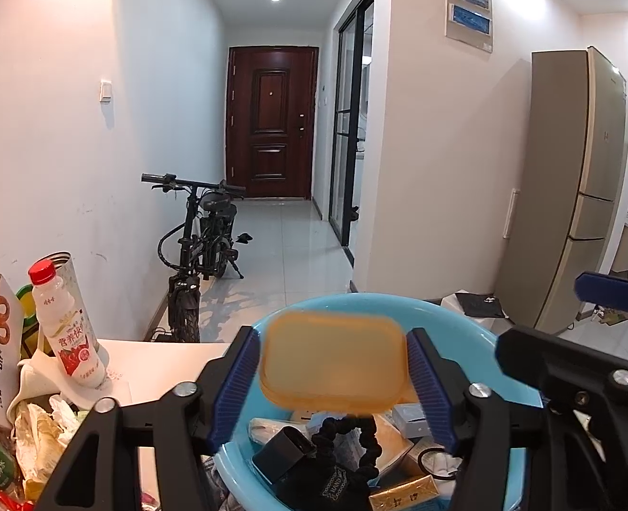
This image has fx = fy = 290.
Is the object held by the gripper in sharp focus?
No, the held object looks blurry.

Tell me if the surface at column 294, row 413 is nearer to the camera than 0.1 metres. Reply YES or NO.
NO.

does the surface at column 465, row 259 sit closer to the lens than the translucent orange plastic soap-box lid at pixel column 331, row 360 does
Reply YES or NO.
NO.

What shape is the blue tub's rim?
The blue tub's rim is rounded.

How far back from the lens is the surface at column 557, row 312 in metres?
1.28 metres.

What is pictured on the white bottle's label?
Red fruit

